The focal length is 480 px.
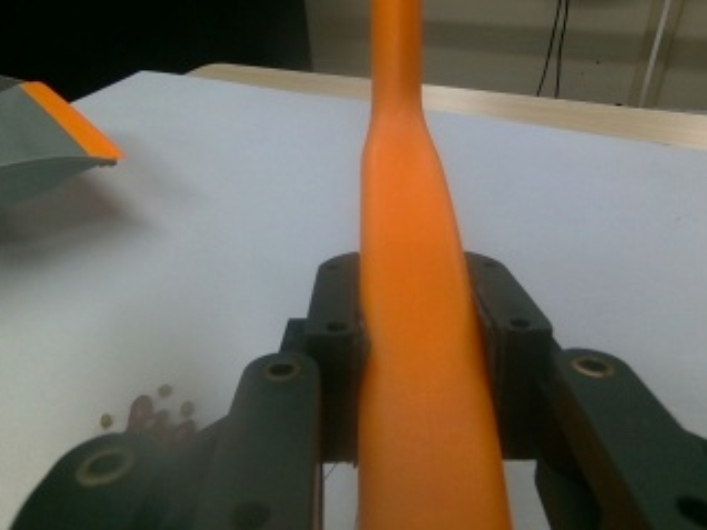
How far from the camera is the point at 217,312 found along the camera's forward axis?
233mm

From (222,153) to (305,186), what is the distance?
9.6 centimetres

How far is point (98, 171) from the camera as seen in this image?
37.6 cm

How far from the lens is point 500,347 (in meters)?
0.076

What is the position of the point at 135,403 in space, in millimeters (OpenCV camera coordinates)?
(-89, 57, 198)

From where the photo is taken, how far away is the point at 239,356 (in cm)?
21.0

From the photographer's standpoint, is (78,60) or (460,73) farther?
(460,73)

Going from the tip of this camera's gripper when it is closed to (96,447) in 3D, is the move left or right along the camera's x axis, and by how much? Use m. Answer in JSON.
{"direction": "left", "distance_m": 0.043}

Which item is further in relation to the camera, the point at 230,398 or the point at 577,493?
the point at 230,398

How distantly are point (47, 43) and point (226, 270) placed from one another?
778mm

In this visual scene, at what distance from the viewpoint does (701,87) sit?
1.143m

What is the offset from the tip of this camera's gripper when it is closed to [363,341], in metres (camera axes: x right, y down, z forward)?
(-0.010, 0.007, -0.029)

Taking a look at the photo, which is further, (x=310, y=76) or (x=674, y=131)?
(x=310, y=76)

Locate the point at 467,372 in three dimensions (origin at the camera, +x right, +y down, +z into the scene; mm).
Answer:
(18, 17, 77)

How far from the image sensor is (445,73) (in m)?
1.440

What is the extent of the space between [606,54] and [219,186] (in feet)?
4.073

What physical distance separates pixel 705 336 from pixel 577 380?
0.165m

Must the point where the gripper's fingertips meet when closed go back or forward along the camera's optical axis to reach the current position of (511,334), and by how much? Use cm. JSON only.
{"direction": "back", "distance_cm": 3.8}

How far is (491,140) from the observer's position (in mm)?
334

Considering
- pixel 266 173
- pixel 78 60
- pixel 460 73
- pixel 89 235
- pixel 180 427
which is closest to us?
pixel 180 427

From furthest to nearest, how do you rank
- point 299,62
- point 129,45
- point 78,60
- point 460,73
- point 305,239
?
1. point 460,73
2. point 299,62
3. point 129,45
4. point 78,60
5. point 305,239

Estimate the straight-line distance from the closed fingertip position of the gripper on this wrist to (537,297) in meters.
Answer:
0.126

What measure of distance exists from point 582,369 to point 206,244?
244 millimetres

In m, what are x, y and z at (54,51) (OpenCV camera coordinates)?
(-0.495, -0.354, 0.800)

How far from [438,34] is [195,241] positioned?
1324 millimetres

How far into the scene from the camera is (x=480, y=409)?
0.239 feet

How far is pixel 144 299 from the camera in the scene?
248 millimetres
